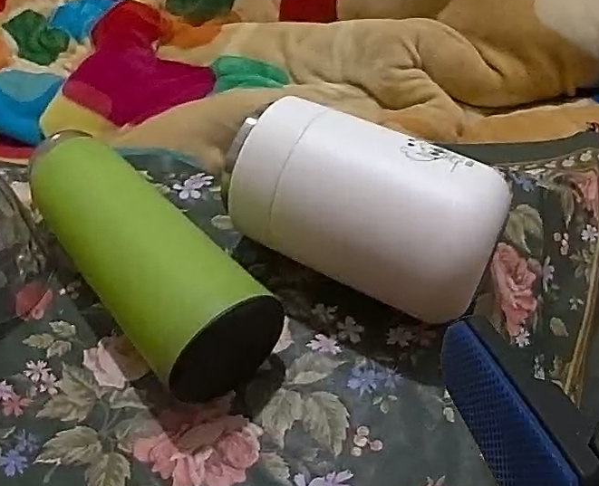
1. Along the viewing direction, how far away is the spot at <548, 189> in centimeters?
41.0
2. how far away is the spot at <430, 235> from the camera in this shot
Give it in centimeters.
24.5
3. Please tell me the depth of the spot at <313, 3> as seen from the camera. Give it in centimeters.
69.3
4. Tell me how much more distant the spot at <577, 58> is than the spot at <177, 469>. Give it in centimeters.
30.9
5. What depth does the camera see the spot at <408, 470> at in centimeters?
24.5
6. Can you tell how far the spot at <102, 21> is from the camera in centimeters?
68.1
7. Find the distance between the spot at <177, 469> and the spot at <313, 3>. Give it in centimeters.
62.1
